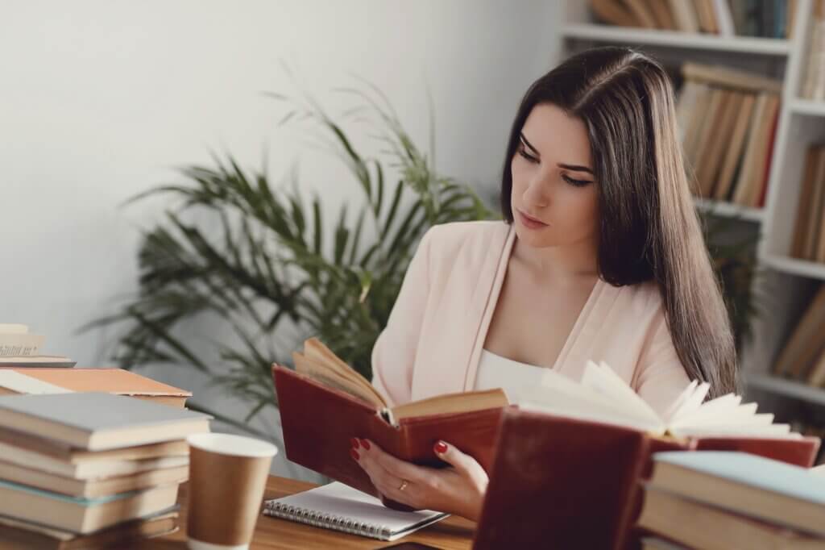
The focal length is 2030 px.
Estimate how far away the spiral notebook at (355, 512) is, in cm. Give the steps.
Opposite edges: (263, 508), (446, 516)
Physical size ~ 19.4 cm
Size in the image = sqrt((446 - 263)**2 + (516 - 508)**2) = 183 px
Distance from the camera = focal length * physical size / size in the image = 2030 * 19.4 / 183 = 215.2 cm
